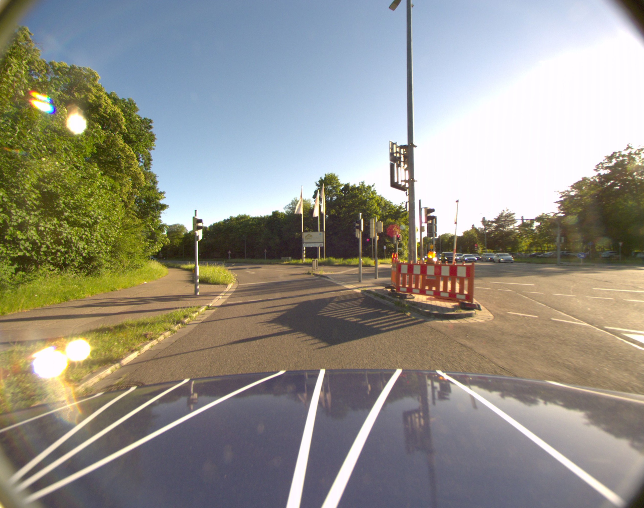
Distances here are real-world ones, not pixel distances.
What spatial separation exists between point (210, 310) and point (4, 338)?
399 cm

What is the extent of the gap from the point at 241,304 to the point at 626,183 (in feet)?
192

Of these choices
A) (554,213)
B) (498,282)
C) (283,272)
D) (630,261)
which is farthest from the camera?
(554,213)

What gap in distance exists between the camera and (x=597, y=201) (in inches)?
1418

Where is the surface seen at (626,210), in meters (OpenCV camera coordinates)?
(46.21, -6.99, 34.49)

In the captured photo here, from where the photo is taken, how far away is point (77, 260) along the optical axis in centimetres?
1141

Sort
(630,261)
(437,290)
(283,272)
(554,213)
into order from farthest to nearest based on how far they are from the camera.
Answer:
1. (554,213)
2. (630,261)
3. (283,272)
4. (437,290)

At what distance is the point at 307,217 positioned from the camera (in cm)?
5944

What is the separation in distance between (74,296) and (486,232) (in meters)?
88.3

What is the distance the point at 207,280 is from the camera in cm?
1368

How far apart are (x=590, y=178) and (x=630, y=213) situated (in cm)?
746

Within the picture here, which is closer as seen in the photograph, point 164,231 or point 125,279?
point 125,279

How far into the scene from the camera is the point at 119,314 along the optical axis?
6732 mm

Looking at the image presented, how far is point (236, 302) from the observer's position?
8.44 meters

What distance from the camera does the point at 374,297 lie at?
7.88 meters

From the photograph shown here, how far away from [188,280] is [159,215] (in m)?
15.6

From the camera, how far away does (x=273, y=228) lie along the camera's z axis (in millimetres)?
78041

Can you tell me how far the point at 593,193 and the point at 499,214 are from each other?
33035 millimetres

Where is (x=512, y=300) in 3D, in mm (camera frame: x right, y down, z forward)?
(6112, 1412, 7299)

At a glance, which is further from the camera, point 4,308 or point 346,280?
point 346,280

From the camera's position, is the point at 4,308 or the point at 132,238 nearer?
the point at 4,308

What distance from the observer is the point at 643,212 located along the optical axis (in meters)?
33.5

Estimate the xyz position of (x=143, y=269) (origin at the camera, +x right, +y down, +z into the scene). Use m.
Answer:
(-13.52, 0.98, 16.99)
